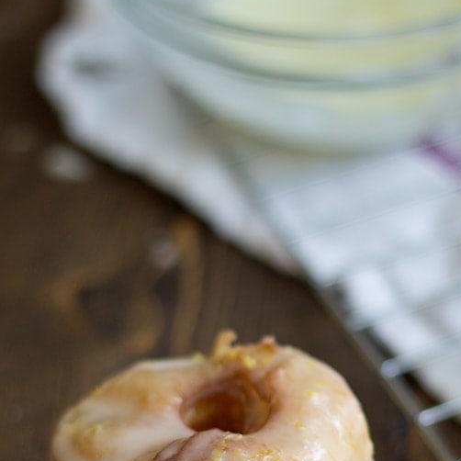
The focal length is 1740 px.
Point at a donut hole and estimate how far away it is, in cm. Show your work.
Pixel: (227, 408)
Opposite edges: (181, 412), (269, 405)
Size in the image = sqrt((269 - 181)^2 + (412 - 405)^2) = 88 px
True size ≈ 2.1 cm
Depth = focal length * true size / size in the image = 1740 * 2.1 / 88 = 41.5 cm
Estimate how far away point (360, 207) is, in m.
0.553
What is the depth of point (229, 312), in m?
0.524
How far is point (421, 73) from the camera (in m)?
0.524
